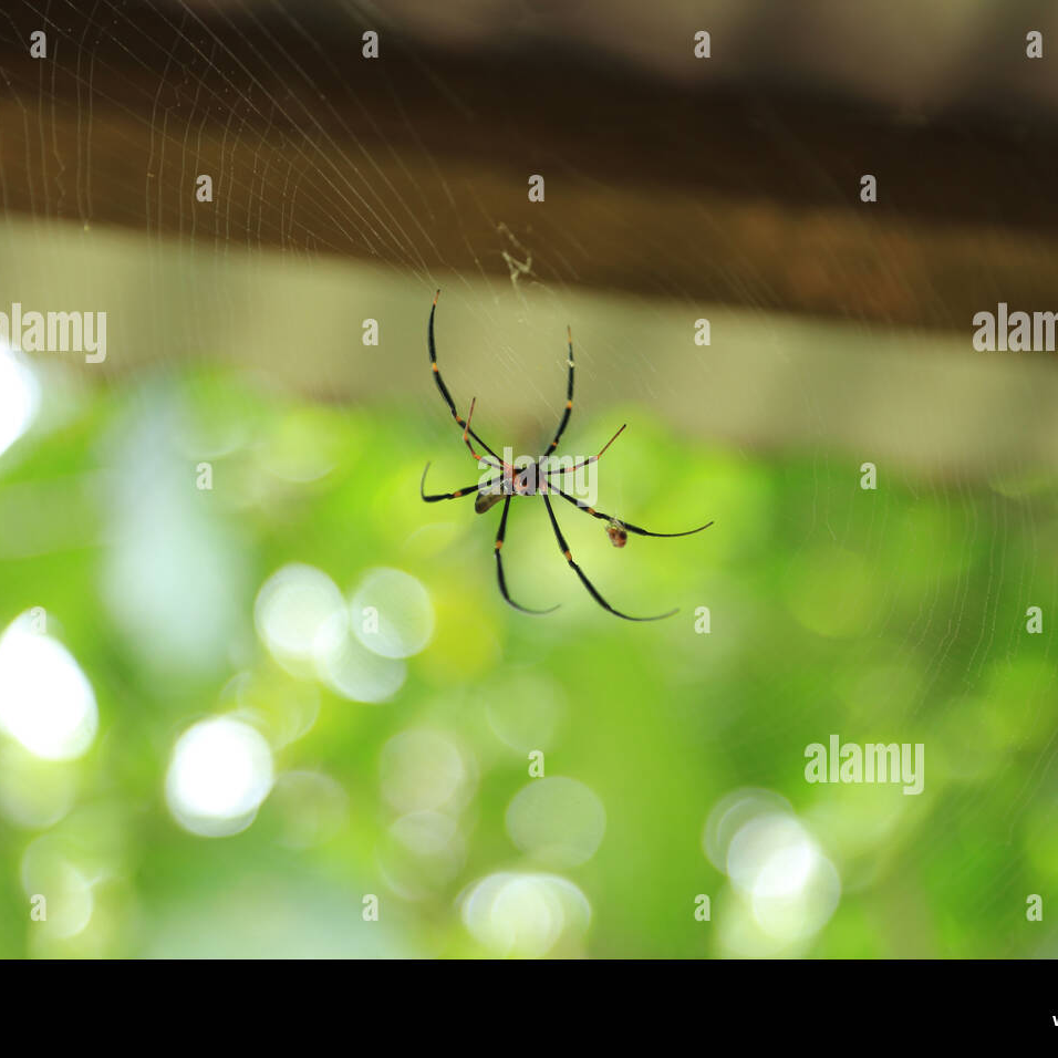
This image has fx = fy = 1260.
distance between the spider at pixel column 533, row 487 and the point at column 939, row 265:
19cm
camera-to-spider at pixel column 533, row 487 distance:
46cm
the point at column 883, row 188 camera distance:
31cm
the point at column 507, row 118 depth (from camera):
30cm
